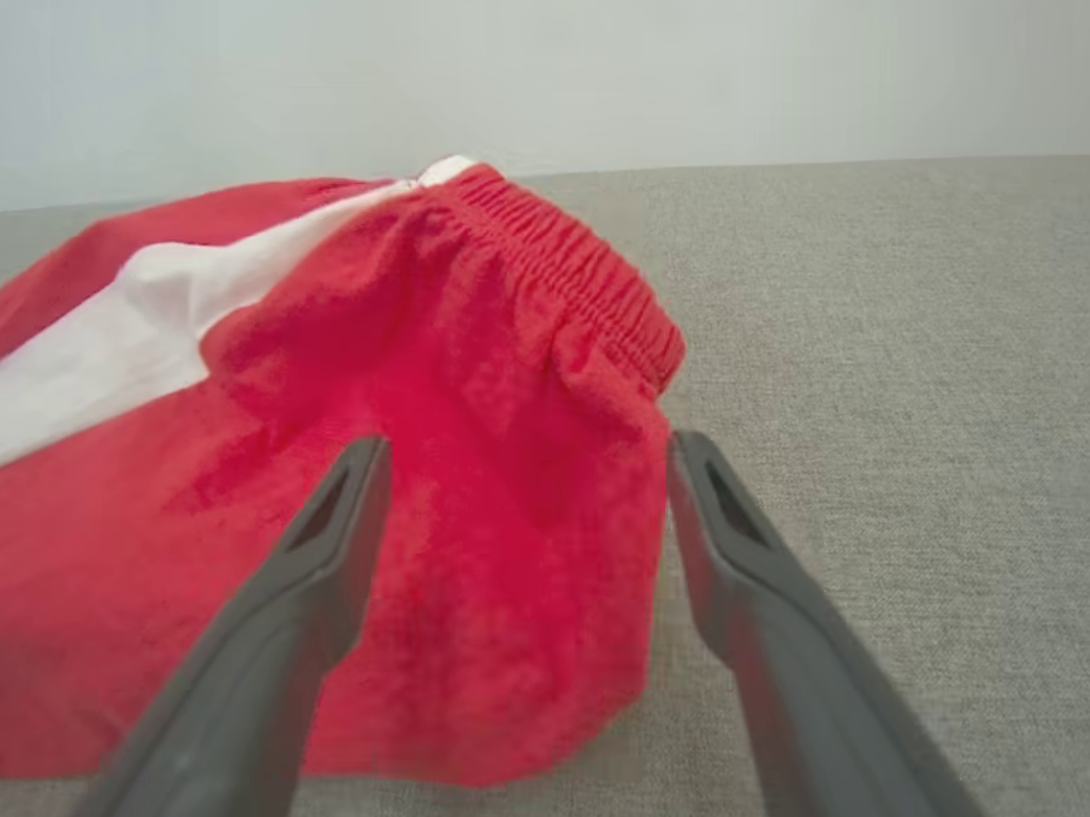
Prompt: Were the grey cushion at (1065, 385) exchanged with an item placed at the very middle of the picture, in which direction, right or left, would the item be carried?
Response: right

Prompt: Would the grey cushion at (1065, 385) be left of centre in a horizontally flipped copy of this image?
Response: yes

